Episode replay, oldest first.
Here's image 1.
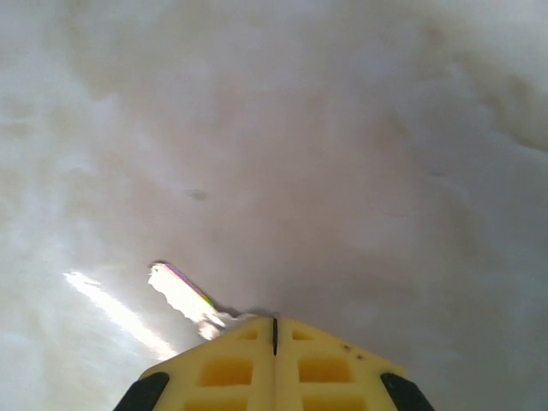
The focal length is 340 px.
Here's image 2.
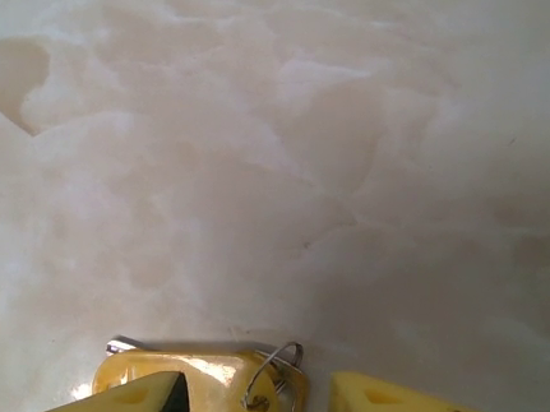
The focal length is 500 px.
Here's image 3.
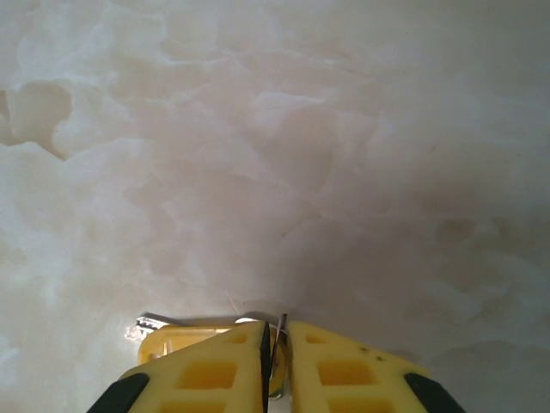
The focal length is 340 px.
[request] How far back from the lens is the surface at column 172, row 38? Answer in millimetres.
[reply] 114
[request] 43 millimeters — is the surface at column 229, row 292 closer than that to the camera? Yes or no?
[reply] No
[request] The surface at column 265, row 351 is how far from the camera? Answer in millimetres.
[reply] 82
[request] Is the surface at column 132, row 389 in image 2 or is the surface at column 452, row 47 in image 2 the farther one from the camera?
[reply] surface at column 452, row 47 in image 2
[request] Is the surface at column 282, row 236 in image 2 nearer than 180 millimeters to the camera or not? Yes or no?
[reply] Yes
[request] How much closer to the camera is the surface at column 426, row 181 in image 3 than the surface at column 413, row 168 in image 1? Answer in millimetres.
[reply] 21
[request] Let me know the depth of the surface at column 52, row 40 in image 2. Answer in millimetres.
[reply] 143
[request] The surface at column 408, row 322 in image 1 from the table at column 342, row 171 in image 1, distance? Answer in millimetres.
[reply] 55
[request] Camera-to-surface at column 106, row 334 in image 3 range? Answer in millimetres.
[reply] 114
